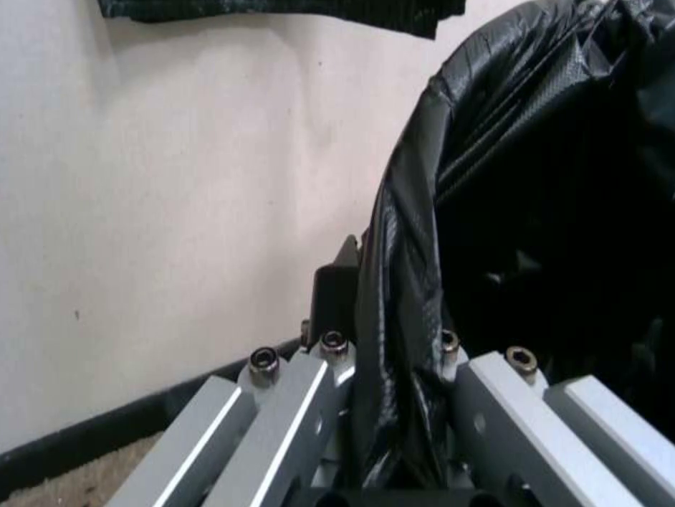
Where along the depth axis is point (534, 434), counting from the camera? About 7.0 cm
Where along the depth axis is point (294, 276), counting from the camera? About 46.9 cm
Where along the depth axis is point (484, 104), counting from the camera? About 13.6 cm
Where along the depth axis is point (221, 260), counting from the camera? About 40.8 cm
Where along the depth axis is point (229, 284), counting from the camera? About 42.5 cm
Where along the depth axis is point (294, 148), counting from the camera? About 39.2 cm
